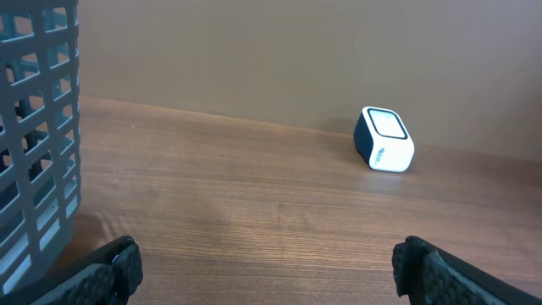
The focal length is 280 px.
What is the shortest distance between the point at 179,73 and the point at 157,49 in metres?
0.061

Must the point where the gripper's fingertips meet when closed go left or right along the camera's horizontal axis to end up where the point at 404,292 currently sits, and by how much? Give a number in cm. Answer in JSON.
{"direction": "right", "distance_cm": 4.6}

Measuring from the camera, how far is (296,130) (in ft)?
2.089

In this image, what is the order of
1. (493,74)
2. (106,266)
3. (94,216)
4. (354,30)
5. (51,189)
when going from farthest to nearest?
(493,74) > (354,30) > (94,216) > (51,189) > (106,266)

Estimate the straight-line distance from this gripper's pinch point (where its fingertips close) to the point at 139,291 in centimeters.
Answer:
22.1

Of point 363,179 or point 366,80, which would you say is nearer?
point 363,179

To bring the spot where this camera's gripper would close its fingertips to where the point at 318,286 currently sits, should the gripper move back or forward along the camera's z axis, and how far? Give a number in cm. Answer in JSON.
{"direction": "forward", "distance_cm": 19.8}

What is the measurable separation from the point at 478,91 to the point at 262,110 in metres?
0.513

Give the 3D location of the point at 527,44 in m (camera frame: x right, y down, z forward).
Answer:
(0.555, -0.236, 0.593)

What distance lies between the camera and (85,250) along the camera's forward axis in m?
0.278

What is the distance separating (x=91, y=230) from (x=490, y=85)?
2.706 feet

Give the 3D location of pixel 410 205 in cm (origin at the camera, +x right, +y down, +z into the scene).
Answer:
(23.1, 8.8, 45.8)

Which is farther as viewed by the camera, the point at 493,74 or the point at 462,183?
the point at 493,74

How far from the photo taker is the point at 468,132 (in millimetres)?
701

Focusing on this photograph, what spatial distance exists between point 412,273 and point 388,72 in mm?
597

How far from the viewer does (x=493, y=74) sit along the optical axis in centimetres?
62.4

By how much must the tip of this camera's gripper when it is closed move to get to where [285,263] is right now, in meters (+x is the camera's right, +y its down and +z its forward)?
(0.016, 0.091, 0.216)

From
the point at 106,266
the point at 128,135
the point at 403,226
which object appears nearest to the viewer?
the point at 106,266

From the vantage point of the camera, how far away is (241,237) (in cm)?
33.2

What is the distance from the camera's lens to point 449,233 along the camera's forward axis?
1.355ft

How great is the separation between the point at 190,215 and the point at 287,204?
0.137 metres

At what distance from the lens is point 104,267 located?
0.076 meters

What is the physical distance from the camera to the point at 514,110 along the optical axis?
26.67 inches

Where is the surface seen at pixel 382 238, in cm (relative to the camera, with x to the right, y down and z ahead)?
(15.1, 11.8, 37.6)

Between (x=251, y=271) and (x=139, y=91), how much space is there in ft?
1.551

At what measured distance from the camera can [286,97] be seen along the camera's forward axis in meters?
0.618

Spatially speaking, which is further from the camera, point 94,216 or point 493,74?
point 493,74
